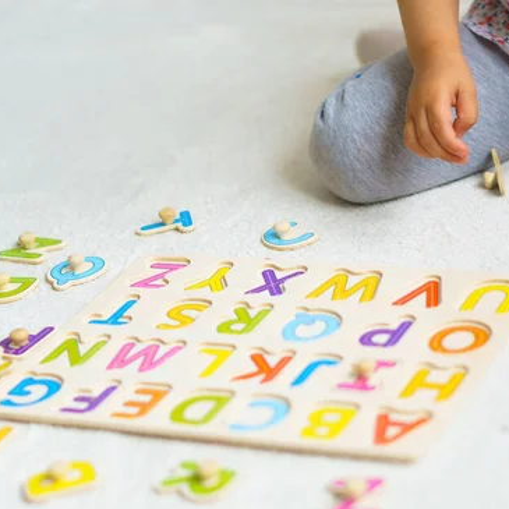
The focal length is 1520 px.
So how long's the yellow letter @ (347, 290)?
4.5 cm
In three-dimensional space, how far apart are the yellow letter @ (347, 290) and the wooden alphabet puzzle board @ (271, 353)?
8.1 cm
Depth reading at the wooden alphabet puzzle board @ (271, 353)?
90.2 cm
